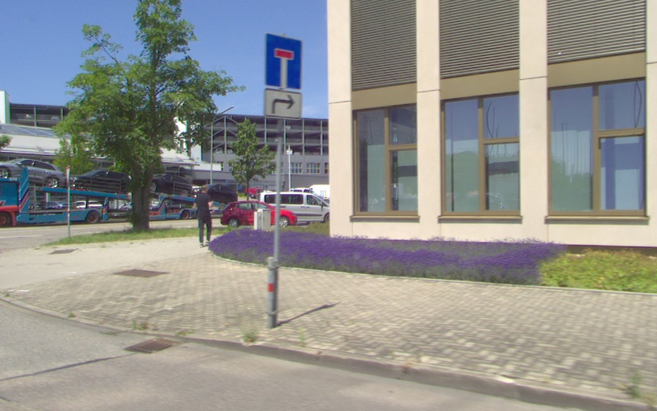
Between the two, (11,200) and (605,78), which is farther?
(11,200)

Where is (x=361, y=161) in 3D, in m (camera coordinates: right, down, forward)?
(1.01, -1.28, 16.14)

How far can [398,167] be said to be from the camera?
729 inches

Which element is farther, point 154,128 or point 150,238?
point 154,128

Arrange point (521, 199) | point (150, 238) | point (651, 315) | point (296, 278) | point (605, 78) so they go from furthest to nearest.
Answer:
point (150, 238) → point (521, 199) → point (605, 78) → point (296, 278) → point (651, 315)

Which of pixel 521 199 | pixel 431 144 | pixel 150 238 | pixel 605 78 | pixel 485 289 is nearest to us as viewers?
pixel 485 289

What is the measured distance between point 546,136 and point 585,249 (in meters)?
2.71

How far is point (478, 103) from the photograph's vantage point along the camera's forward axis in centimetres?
1406

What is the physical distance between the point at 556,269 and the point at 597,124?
4.31 metres

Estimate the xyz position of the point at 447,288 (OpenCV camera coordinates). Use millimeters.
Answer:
(2047, 1372, 9096)

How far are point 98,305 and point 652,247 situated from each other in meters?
11.2

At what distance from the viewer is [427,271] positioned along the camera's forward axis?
987 centimetres

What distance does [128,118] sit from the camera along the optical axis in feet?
69.2

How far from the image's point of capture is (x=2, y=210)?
31.7 m

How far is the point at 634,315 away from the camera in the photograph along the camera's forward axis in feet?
22.6

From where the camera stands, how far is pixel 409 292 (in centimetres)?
884

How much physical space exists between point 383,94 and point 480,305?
8520mm

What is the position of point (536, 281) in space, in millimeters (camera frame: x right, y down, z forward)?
(3536, 1246, 8948)

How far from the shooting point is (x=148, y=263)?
13217 millimetres

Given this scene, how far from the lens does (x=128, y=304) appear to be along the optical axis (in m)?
8.78

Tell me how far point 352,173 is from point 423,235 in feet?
9.17

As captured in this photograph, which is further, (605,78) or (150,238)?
(150,238)

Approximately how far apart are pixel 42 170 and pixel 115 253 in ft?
70.8
